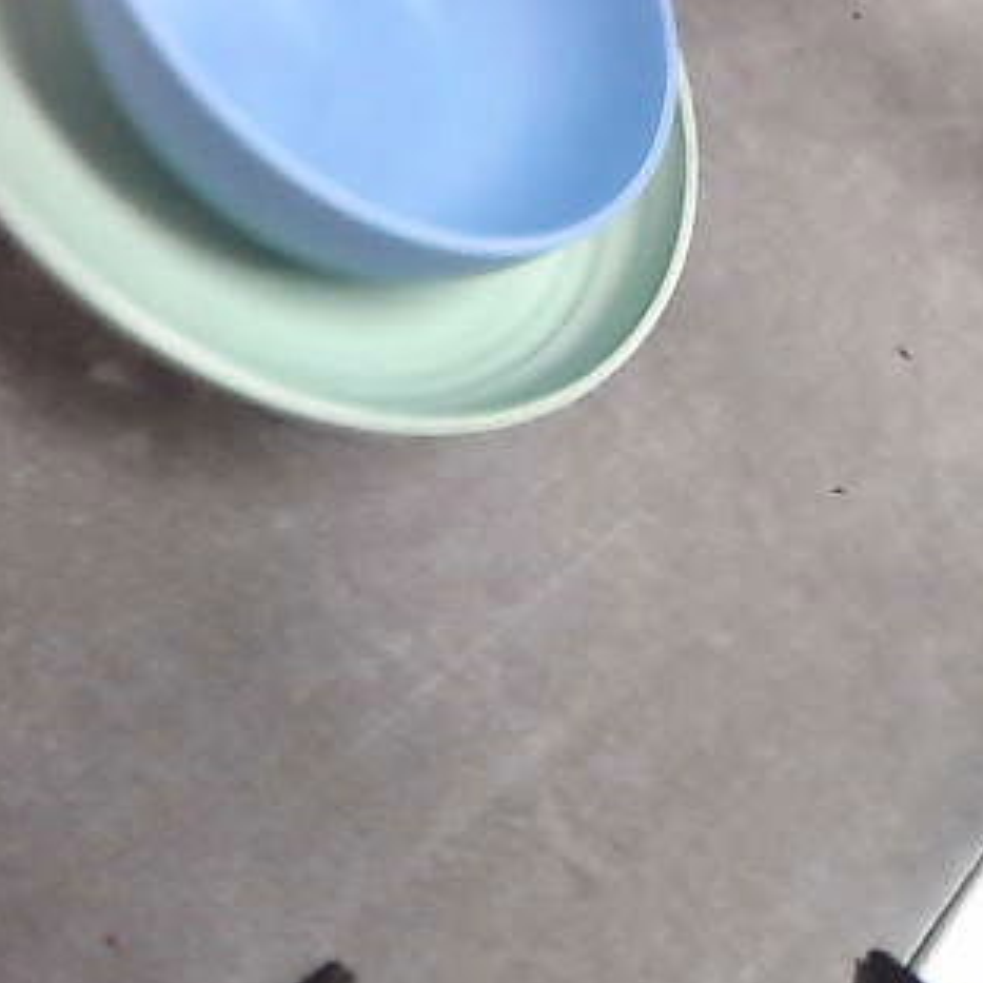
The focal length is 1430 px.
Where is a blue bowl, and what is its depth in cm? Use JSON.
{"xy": [409, 86], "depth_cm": 41.0}
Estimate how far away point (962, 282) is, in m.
0.564
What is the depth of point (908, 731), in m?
0.439
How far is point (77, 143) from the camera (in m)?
0.371
